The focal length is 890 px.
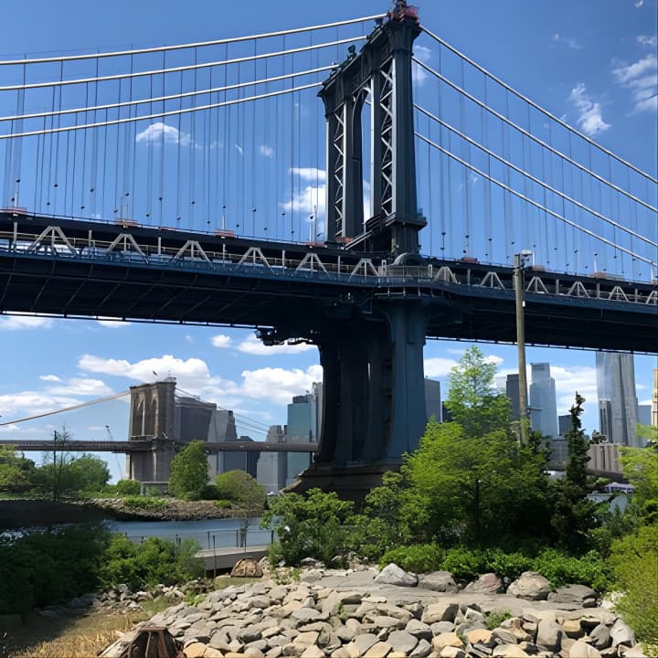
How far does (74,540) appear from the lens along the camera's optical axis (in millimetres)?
37688

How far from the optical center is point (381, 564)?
100 ft

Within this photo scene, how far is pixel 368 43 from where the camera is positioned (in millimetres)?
74812

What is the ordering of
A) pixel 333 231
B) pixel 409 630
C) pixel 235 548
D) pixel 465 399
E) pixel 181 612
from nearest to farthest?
pixel 409 630 < pixel 181 612 < pixel 465 399 < pixel 235 548 < pixel 333 231

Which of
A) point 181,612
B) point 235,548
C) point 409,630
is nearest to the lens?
point 409,630

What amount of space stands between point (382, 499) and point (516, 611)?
15487 millimetres

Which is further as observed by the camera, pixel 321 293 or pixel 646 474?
pixel 321 293

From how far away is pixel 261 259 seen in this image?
64.4m

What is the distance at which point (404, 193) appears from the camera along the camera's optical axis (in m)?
66.9

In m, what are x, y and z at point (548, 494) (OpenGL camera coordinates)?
(7.33, -5.54, -29.56)

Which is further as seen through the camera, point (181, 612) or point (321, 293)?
point (321, 293)

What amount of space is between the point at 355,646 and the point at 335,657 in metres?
0.54

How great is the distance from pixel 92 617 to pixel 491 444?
15.0m

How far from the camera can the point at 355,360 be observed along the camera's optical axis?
73.8m

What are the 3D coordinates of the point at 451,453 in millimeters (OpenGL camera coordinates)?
(4250, -4345, -30859)

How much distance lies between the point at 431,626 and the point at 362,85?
2450 inches

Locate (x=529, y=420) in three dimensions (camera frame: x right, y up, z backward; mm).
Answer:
(7154, -3275, -31594)

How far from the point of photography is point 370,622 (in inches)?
869

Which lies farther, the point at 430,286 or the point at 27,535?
the point at 430,286

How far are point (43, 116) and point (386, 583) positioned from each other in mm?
56816

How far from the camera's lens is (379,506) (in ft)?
126

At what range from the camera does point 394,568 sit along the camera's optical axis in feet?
90.0

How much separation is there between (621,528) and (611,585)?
12.5 feet
